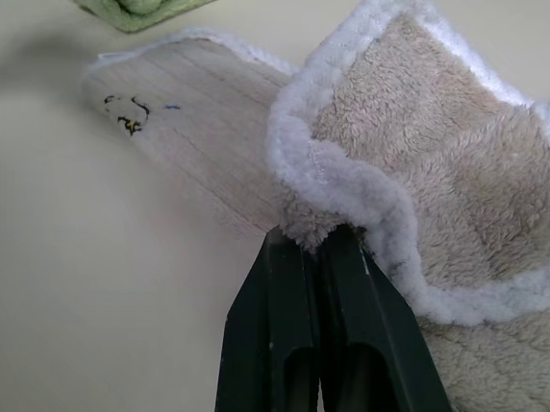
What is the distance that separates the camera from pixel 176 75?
238mm

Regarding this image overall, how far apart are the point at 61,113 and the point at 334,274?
0.767 ft

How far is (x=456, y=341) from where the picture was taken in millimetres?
83

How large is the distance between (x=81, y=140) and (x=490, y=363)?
0.218m

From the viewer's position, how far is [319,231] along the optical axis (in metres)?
0.072

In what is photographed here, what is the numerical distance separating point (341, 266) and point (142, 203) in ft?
0.440

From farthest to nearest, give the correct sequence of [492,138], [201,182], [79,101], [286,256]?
[79,101]
[201,182]
[492,138]
[286,256]

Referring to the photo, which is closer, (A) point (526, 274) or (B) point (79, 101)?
(A) point (526, 274)

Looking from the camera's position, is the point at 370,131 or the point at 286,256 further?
the point at 370,131

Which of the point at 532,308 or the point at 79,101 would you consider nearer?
the point at 532,308

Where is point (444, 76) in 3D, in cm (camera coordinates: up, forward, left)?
(4.0, 11.6, -5.2)

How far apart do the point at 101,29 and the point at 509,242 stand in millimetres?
339

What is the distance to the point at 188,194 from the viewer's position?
175 mm

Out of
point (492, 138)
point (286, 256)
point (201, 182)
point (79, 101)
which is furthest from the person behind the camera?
point (79, 101)

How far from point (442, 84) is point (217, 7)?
0.840 ft

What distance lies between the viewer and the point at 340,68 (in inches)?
3.66

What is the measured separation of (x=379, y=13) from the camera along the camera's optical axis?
0.103 meters

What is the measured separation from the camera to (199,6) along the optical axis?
319 millimetres

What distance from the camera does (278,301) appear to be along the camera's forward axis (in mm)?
63

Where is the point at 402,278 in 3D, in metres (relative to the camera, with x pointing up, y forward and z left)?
(-0.015, 0.077, -0.026)

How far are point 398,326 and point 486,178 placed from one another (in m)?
0.054

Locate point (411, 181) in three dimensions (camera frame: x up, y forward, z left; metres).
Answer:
(0.006, 0.099, -0.036)

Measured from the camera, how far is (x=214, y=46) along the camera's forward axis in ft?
0.861
